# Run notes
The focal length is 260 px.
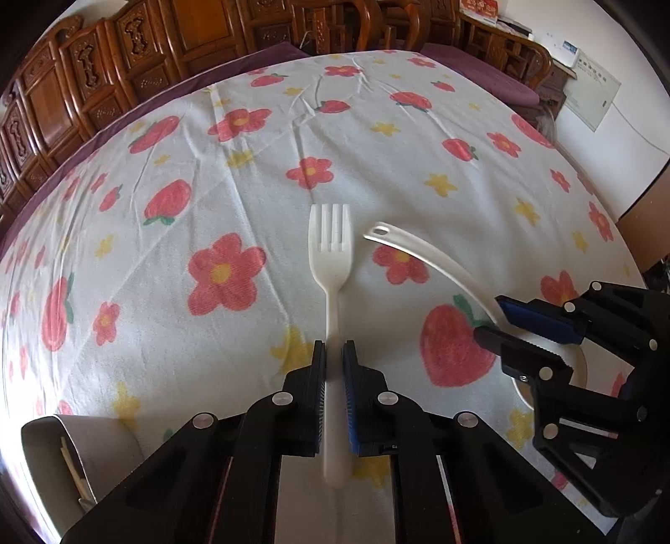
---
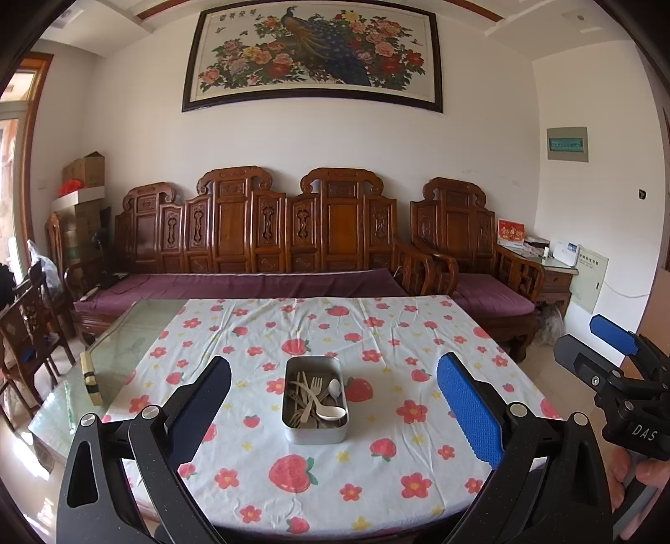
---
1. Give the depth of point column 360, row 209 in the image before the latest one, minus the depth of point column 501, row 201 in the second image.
-1474 mm
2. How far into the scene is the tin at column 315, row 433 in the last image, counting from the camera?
approx. 394 mm
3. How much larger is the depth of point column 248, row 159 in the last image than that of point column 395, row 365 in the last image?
approx. 826 mm
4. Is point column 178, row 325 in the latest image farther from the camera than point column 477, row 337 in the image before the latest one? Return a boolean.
true
